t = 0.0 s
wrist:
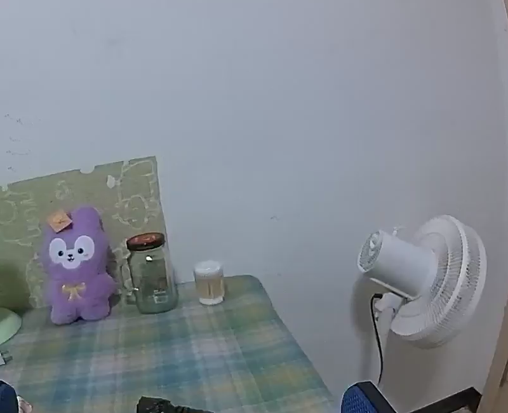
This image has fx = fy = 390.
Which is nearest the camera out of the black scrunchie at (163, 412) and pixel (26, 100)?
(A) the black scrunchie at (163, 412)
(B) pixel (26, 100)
A
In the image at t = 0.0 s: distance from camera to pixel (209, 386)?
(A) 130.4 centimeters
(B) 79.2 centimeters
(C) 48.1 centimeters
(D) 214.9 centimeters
C
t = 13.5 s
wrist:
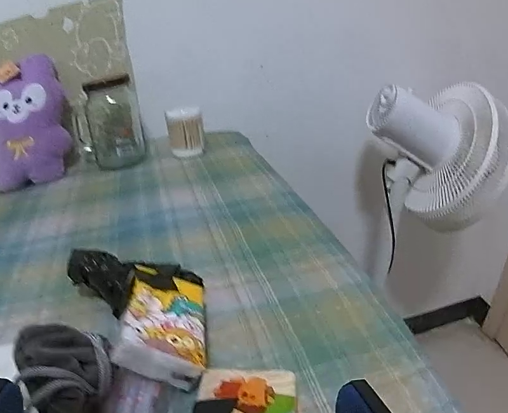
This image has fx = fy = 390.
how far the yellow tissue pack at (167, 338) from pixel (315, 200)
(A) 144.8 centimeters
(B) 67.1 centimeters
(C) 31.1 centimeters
B
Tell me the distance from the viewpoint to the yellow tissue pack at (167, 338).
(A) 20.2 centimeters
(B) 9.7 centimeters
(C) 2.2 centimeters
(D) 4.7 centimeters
A
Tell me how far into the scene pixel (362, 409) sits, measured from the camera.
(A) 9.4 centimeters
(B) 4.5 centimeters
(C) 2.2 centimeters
A
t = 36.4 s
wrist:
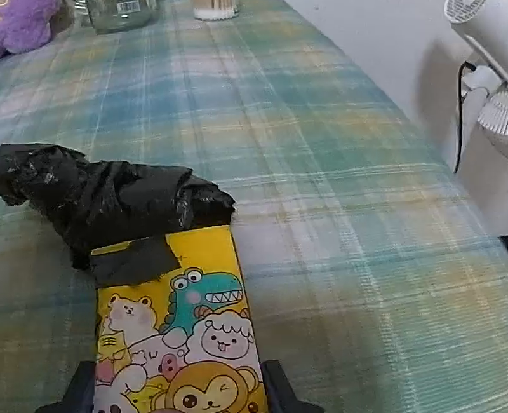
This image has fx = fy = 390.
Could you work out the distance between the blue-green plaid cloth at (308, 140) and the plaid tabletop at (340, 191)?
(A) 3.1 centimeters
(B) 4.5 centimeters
B
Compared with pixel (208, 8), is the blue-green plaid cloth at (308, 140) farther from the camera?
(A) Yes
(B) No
B
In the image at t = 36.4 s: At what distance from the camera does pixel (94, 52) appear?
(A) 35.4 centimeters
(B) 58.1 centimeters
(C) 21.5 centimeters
A
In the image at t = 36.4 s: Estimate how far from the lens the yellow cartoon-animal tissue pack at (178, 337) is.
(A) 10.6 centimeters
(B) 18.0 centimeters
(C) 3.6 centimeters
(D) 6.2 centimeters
A
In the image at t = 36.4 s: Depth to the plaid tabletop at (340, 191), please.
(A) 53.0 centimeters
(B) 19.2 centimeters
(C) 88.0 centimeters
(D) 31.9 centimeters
B
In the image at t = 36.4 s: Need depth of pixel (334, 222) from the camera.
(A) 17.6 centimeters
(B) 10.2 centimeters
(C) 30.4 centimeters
A
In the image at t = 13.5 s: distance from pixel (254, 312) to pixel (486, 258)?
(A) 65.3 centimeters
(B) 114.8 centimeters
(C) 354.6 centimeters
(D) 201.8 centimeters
B
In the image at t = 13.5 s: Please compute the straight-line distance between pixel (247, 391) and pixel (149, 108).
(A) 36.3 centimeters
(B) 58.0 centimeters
B
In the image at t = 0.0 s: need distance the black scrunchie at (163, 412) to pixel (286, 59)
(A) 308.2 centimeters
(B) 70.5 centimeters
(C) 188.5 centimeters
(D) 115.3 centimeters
B
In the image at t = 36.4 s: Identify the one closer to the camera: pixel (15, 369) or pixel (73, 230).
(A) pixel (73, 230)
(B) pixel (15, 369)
B
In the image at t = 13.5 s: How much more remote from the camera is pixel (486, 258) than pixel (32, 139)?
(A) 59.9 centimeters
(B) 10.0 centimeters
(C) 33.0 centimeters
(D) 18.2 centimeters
A
